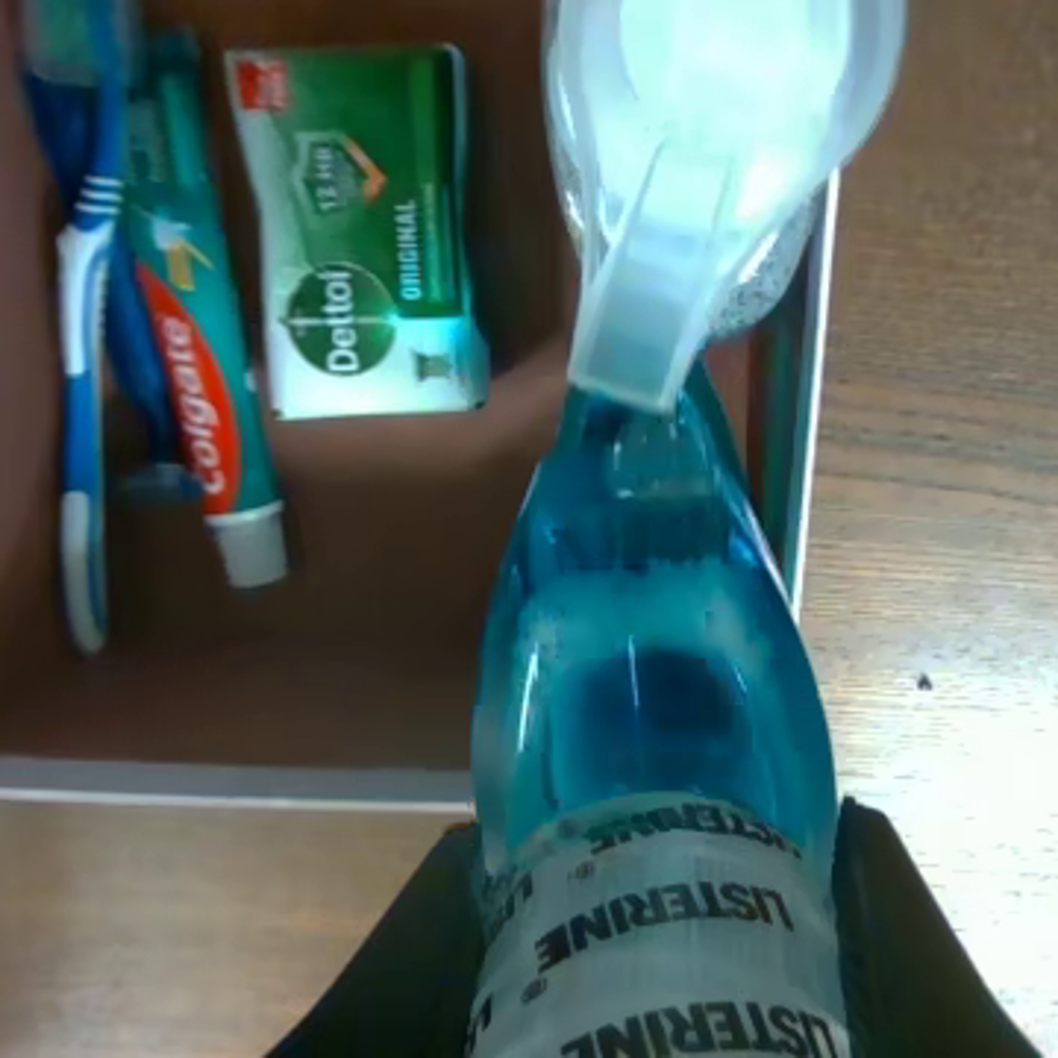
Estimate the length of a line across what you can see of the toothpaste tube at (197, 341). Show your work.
Real size ~ 13.7 cm
Edge pixels: (147, 70), (243, 587)
Apparent size = sqrt((243 - 147)**2 + (587 - 70)**2) = 526 px
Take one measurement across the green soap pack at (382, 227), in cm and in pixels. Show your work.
Real size ~ 4.8 cm
Edge pixels: (263, 237), (460, 221)
Apparent size = sqrt((460 - 263)**2 + (237 - 221)**2) = 198 px
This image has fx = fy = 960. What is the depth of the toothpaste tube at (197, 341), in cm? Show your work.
Depth = focal length * real size / apparent size = 960 * 13.7 / 526 = 25.0 cm
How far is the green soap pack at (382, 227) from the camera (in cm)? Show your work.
Depth = focal length * real size / apparent size = 960 * 4.8 / 198 = 23.3 cm
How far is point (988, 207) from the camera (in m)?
0.259
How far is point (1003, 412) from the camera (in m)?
0.277
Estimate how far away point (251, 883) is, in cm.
32.9
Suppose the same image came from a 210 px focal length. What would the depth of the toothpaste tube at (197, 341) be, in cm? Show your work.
Depth = focal length * real size / apparent size = 210 * 13.7 / 526 = 5.5 cm
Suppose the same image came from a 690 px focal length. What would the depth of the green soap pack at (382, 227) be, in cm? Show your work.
Depth = focal length * real size / apparent size = 690 * 4.8 / 198 = 16.7 cm
